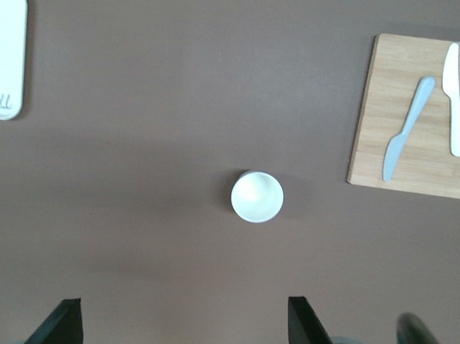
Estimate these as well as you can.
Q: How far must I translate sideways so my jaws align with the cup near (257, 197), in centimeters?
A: Something like 10cm right.
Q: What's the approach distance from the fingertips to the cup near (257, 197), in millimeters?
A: Roughly 422mm ahead of the tips.
